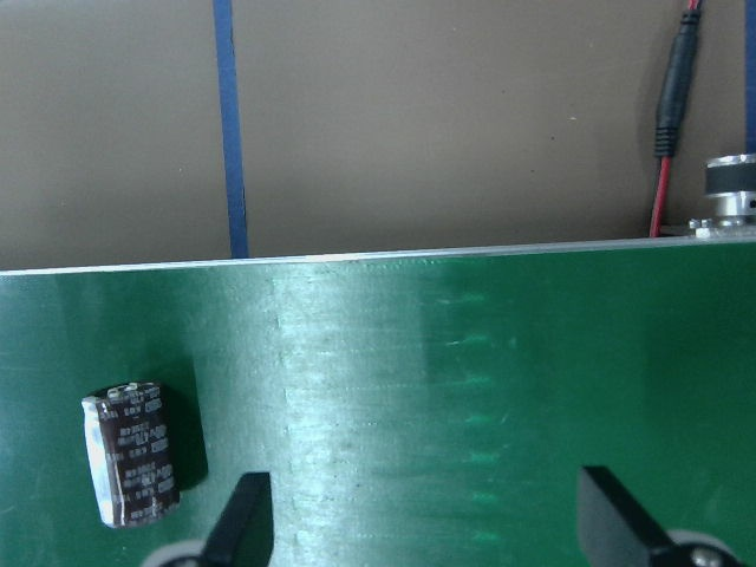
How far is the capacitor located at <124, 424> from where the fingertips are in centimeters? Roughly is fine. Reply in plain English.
Estimated at 13cm.
